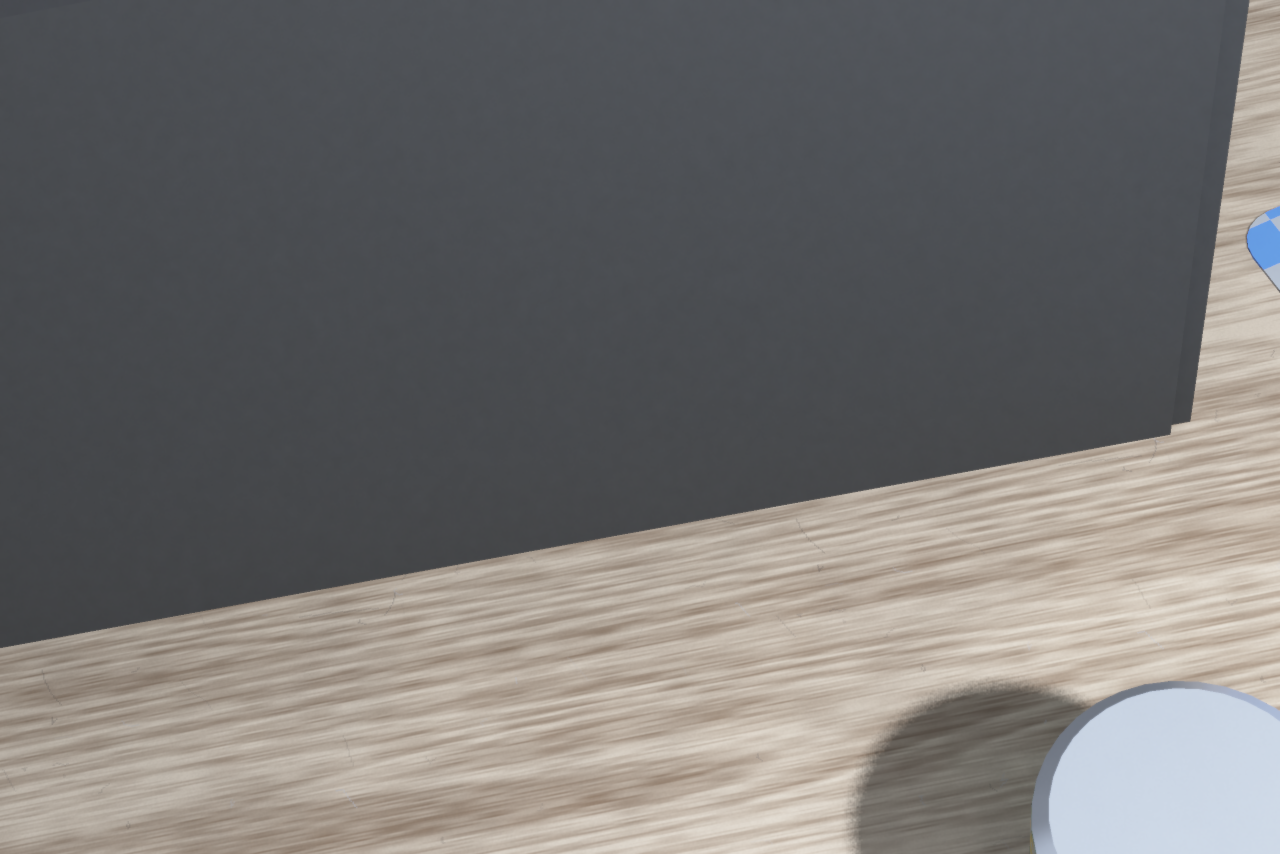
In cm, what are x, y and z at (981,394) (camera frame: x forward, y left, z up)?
(65.5, -10.4, 1.0)

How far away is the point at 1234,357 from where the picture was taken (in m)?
0.701

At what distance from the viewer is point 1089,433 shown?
0.682 metres

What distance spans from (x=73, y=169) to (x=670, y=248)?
15.7cm

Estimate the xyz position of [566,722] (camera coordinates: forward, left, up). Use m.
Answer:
(0.662, 0.023, -0.091)

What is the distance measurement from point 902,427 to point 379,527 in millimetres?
166

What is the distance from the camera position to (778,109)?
537mm

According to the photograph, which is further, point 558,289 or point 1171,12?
point 558,289

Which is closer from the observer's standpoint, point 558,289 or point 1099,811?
point 1099,811

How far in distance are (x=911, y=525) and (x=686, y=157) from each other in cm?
18.4

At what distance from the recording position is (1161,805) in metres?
0.507

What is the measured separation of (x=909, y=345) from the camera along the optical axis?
0.629 m

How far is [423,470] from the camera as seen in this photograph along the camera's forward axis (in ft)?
2.134

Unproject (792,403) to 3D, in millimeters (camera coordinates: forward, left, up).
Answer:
(646, -46, 7)

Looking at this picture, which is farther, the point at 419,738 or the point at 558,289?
the point at 419,738

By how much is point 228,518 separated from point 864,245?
0.215 metres

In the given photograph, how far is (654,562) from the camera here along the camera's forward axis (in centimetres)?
68.9

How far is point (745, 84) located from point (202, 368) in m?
0.175

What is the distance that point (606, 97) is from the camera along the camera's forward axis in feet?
1.725

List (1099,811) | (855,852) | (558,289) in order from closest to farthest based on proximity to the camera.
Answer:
(1099,811) → (558,289) → (855,852)

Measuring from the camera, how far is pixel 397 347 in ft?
1.963

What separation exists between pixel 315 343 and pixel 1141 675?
0.867ft

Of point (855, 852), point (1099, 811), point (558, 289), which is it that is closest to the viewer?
point (1099, 811)
